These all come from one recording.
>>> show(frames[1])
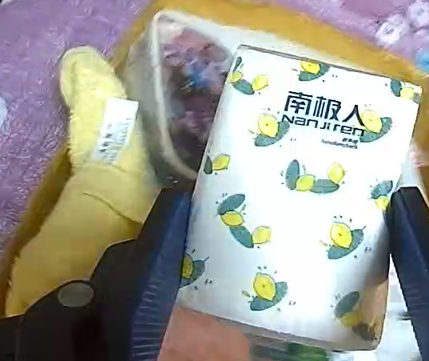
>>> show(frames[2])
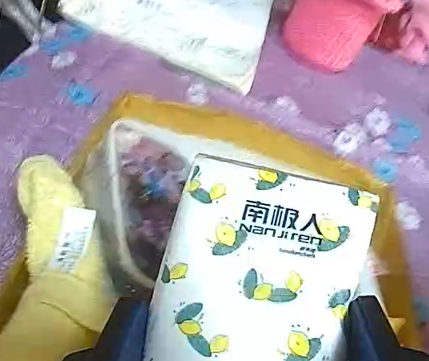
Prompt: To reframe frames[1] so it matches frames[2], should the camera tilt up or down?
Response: up

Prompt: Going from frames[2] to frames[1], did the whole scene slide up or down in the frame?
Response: up

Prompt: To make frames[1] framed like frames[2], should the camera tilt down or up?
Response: up

